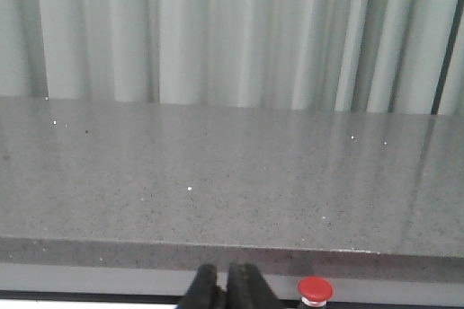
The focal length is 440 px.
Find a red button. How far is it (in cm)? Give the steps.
Pixel: (316, 289)
Opposite edges: (298, 289), (332, 289)
Apparent span = 332 - 298 = 34 px
True span ~ 3.8 cm
Depth = focal length * true span / apparent span = 440 * 3.8 / 34 = 49.2 cm
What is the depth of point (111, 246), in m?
0.533
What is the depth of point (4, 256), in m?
0.545
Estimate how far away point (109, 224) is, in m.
0.565
